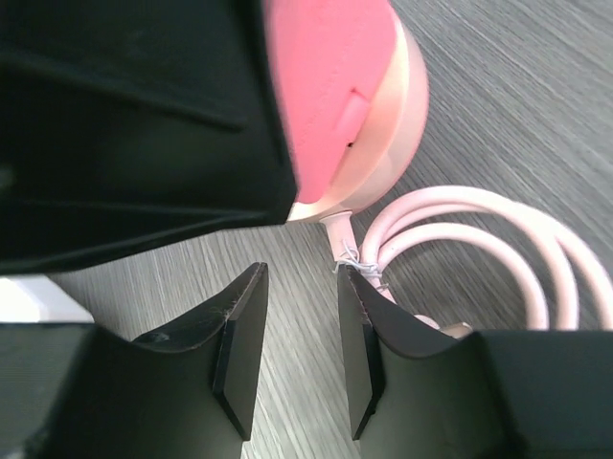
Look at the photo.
[request] depth from camera for point (220, 94)
(Unit: inches)
[reply] 2.6
[request] Could you estimate how much farther point (436, 274) is from the camera than point (116, 390), in inches?
[reply] 5.5
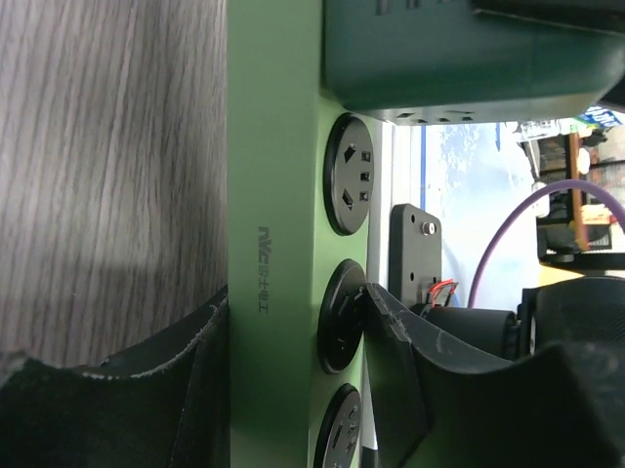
[request] depth from camera for point (71, 301)
(Unit: inches)
[reply] 4.2
[request] Could you estimate how much farther point (32, 274) is from the camera than point (446, 84), in inches?
[reply] 0.9
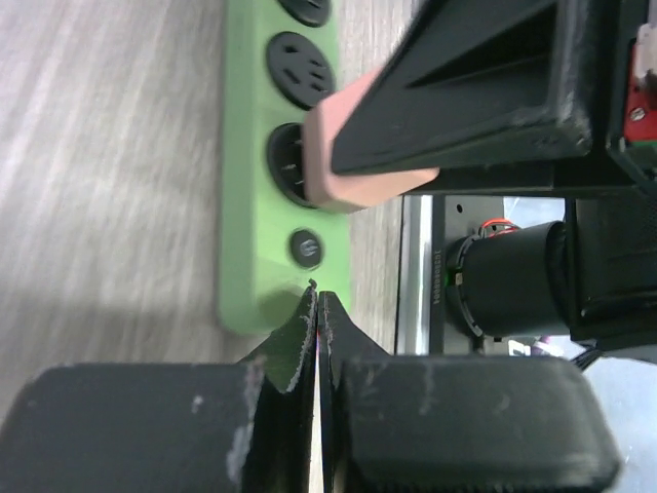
[request] depth from camera for point (202, 288)
(Unit: inches)
[reply] 6.4
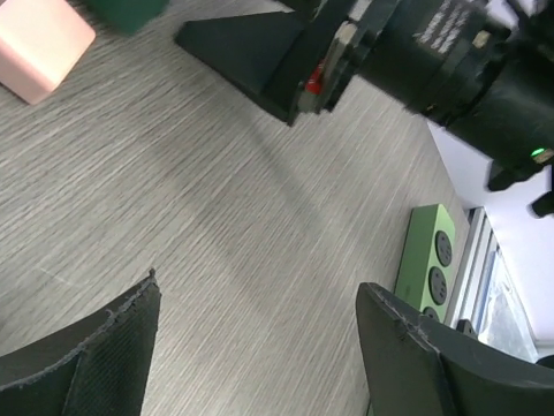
[request] depth from camera for point (377, 347)
(Unit: inches)
[reply] 4.8
